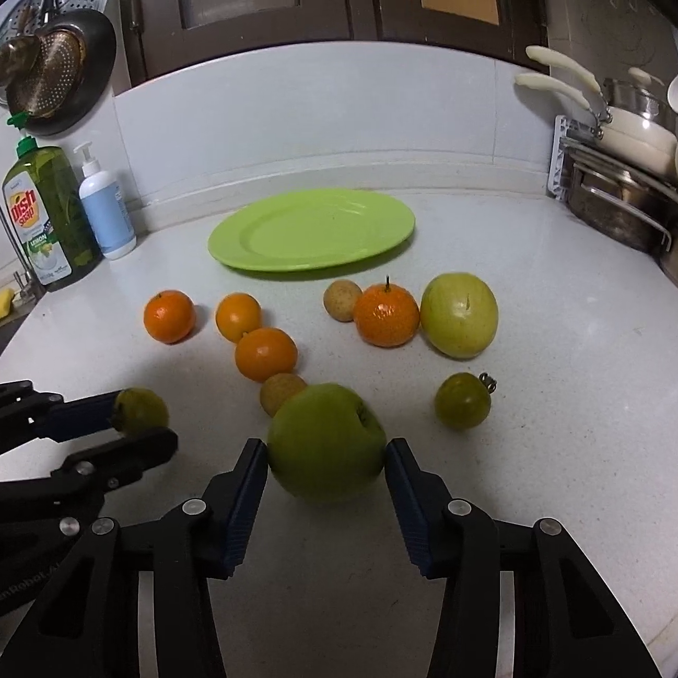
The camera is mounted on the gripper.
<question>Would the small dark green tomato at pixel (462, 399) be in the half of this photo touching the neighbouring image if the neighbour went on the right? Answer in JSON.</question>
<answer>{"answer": "yes"}</answer>
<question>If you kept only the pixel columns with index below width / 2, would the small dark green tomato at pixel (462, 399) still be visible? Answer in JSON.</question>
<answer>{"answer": "no"}</answer>
